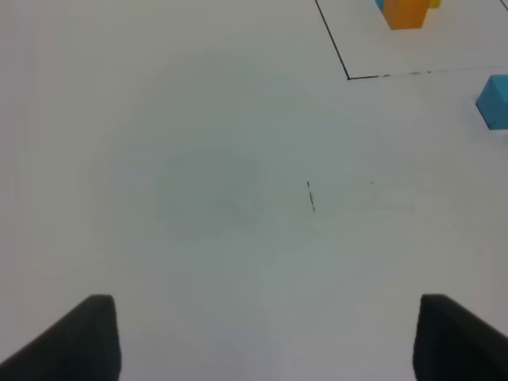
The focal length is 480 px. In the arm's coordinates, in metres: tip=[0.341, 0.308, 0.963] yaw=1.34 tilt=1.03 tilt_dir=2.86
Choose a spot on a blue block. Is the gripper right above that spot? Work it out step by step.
Blue block: pixel (493, 101)
Spot straight below the gripper: below the picture
Offset right in the picture ≈ 0.250 m
Offset up in the picture ≈ 0.309 m
Picture right, in the arm's axes = (cos(yaw), sin(yaw)) = (cos(1.34), sin(1.34)) = (0.229, 0.973)
Picture up, in the arm's axes = (-sin(yaw), cos(yaw)) = (-0.973, 0.229)
Move = offset right × picture right + offset up × picture up = 0.250 × (0.229, 0.973) + 0.309 × (-0.973, 0.229) = (-0.243, 0.314) m
Goal = tip + move = (0.341, 0.308) + (-0.243, 0.314) = (0.098, 0.622) m
Distance to move = √((-0.243)² + 0.314²) = 0.397 m
Lined up (within 0.02 m)? 0.397 ≥ 0.02, so no
